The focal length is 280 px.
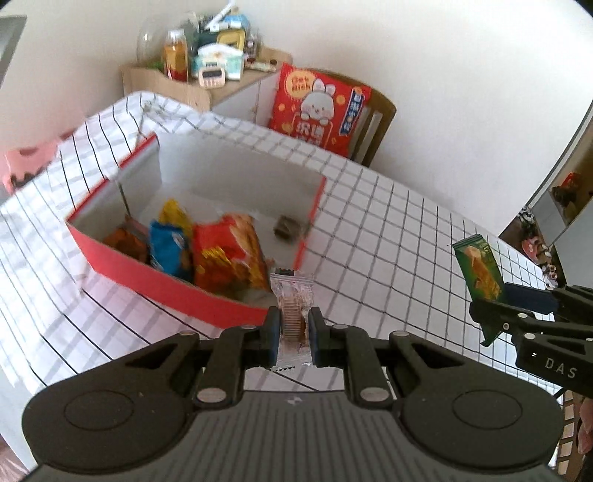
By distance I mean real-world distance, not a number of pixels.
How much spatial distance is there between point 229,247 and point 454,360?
0.812 feet

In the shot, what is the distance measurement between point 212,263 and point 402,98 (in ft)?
3.406

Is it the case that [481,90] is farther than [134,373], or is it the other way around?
[481,90]

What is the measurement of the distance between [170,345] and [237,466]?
2.12 inches

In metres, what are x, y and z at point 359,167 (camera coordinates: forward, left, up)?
(0.581, -0.144, 0.176)

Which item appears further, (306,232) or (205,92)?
(205,92)

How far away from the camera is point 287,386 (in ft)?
0.949

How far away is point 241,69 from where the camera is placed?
2.369ft

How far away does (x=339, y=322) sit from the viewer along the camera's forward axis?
0.351m

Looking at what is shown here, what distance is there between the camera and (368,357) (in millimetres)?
77

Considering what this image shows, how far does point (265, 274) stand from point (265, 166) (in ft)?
0.518

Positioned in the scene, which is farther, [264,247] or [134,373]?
[264,247]

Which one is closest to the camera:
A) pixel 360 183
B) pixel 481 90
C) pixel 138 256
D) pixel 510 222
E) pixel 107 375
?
pixel 107 375

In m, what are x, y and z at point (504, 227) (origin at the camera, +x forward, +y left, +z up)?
(1.126, -1.086, 0.102)

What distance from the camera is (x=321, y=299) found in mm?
368

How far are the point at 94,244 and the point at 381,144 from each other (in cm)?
115.2

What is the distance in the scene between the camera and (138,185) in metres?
0.366

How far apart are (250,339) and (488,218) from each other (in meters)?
1.451

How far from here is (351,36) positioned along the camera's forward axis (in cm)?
82.3

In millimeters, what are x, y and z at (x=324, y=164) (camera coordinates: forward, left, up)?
(561, -64, 175)

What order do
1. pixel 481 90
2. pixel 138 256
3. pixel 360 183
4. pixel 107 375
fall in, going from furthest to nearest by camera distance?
pixel 481 90, pixel 360 183, pixel 138 256, pixel 107 375

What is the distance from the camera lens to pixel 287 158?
21.57 inches

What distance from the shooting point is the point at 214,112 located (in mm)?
640
